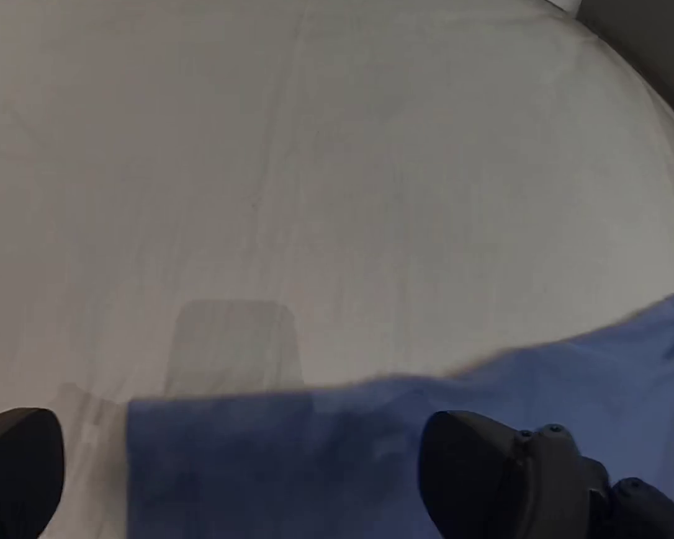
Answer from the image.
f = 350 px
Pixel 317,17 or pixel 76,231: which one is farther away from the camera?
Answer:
pixel 317,17
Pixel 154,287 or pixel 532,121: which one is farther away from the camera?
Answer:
pixel 532,121
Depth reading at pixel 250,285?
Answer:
0.134 meters
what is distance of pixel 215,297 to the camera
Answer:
0.127 meters
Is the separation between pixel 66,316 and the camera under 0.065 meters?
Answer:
no
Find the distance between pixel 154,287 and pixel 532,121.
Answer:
0.305 meters
